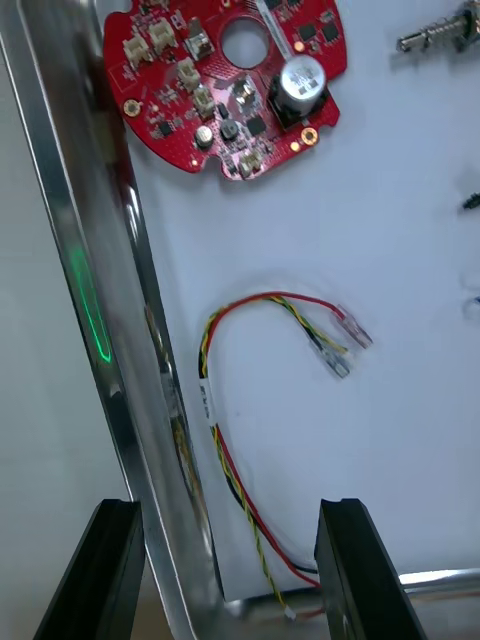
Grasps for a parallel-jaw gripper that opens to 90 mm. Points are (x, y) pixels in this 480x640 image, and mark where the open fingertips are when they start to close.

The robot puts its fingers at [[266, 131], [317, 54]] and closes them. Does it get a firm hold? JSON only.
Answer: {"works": true}

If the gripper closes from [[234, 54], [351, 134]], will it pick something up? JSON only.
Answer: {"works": true}

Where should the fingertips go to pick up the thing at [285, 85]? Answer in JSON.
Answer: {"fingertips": [[247, 66], [343, 115]]}

